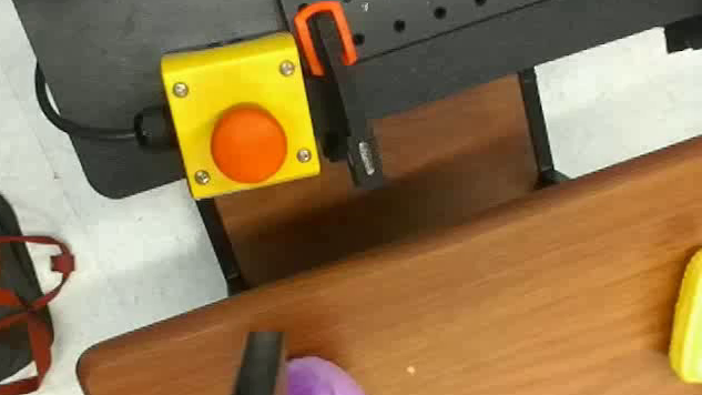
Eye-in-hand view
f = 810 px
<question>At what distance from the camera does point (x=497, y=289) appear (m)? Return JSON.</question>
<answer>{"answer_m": 0.508}</answer>
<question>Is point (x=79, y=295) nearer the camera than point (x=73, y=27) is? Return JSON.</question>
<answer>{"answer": false}</answer>
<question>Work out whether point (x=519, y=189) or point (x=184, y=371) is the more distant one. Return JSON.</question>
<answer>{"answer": "point (x=519, y=189)"}</answer>
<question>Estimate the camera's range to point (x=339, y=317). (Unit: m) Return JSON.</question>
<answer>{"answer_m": 0.495}</answer>
